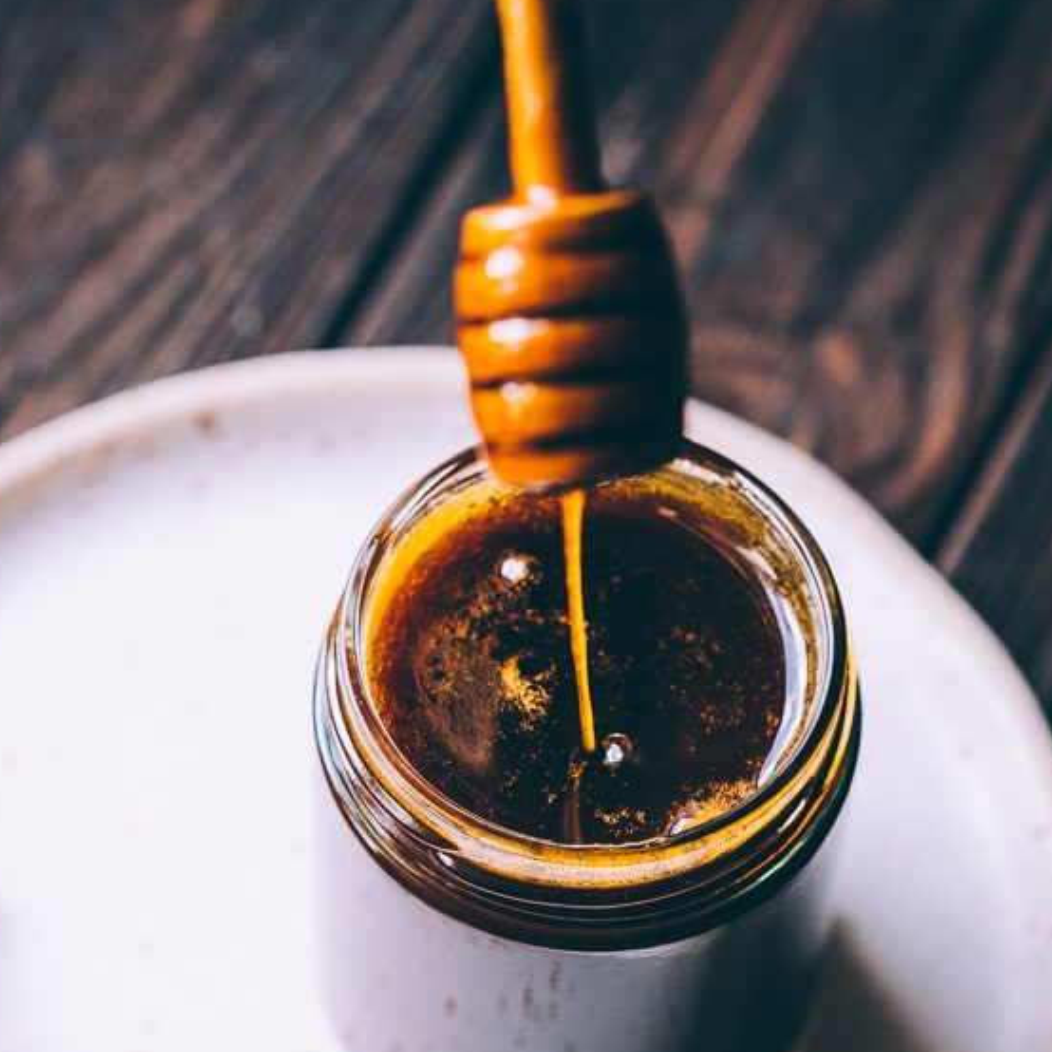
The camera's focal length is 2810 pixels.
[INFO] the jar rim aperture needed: 6.4 centimetres
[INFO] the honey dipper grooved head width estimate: 2.3 centimetres
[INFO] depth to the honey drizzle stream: 34.8 centimetres
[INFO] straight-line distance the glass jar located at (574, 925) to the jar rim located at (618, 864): 1.0 centimetres
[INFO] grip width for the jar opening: 6.6 centimetres
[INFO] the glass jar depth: 34.0 centimetres
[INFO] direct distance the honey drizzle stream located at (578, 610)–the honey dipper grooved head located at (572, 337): 6.0 centimetres
